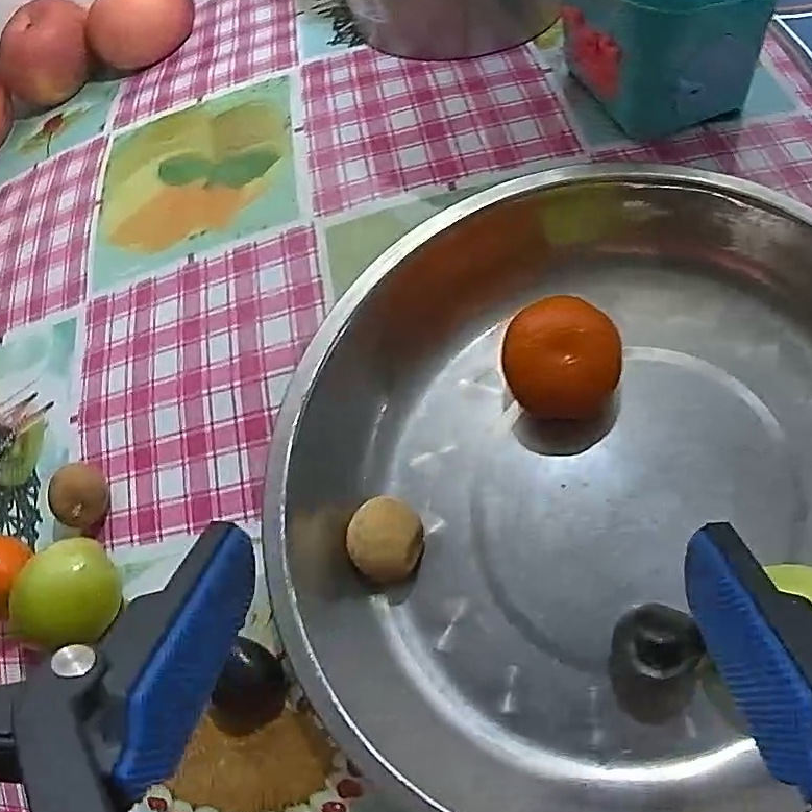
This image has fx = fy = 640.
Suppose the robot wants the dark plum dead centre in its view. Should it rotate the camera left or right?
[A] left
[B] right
[A]
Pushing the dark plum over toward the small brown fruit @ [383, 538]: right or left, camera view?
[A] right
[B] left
[A]
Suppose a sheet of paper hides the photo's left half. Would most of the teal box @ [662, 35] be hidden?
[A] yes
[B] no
[B]
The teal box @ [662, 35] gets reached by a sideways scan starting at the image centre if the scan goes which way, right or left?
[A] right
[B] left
[A]
